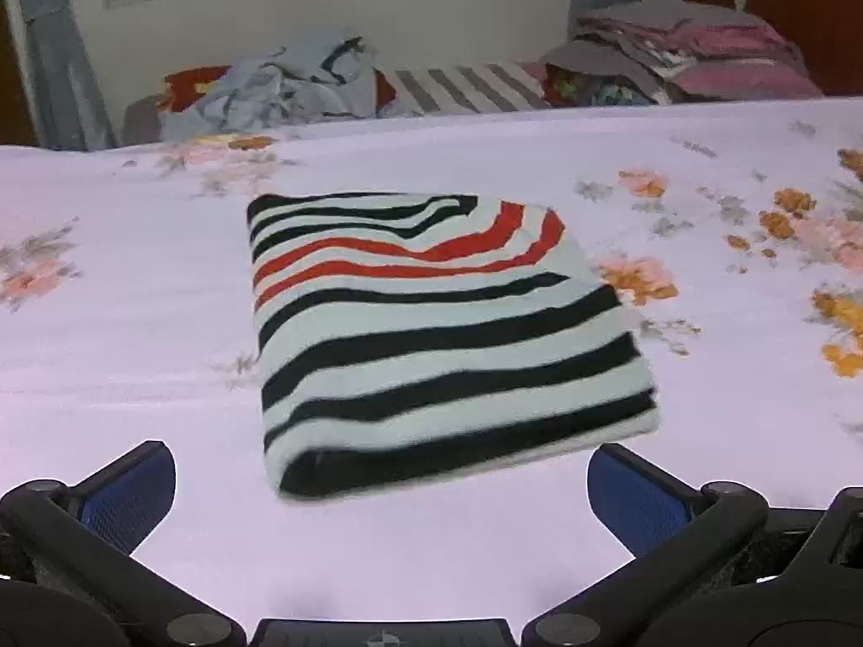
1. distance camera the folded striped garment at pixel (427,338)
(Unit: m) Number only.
0.348
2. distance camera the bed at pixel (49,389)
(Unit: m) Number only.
0.382
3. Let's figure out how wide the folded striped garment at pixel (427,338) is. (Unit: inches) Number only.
8.7
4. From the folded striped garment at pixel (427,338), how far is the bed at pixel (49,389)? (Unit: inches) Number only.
10.1
